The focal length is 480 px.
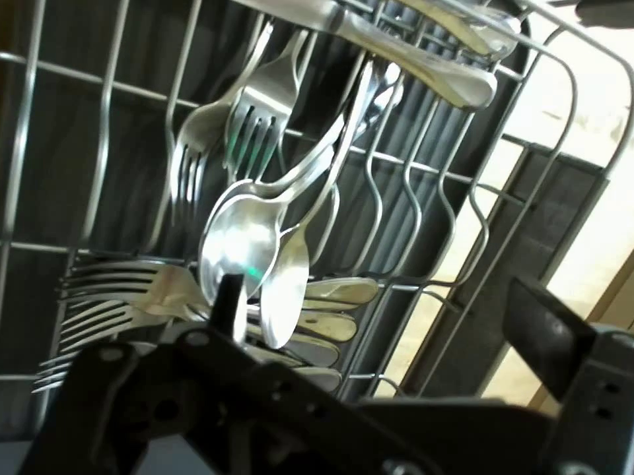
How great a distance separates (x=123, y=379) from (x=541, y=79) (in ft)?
1.065

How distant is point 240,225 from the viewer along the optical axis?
0.722ft

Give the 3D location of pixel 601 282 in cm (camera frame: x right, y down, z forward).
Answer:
(31.5, 5.0, 56.4)

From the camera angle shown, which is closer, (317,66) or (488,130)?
(317,66)

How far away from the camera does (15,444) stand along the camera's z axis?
275mm

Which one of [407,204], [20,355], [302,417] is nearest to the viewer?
[302,417]

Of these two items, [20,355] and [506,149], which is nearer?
[20,355]

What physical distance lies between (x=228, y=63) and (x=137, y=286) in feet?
0.413

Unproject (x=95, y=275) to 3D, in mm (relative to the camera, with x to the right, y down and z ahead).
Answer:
(-116, 20, 245)

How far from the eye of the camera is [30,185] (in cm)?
23.5

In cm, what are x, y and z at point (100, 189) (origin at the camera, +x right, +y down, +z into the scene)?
(-11.5, -2.5, 24.9)

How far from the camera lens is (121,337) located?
0.282m

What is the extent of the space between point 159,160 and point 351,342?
19.6 cm

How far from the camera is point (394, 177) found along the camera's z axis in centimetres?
31.1

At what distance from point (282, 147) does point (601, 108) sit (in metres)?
0.320

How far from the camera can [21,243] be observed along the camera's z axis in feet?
0.784

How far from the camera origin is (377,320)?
0.369 meters

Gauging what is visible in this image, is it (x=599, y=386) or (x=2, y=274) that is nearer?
(x=599, y=386)

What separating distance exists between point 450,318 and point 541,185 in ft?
0.377

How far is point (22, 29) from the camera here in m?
0.194

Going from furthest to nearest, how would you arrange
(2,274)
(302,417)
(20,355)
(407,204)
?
1. (407,204)
2. (20,355)
3. (2,274)
4. (302,417)

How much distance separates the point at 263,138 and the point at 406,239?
0.460ft

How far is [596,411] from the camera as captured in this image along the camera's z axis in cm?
8.7
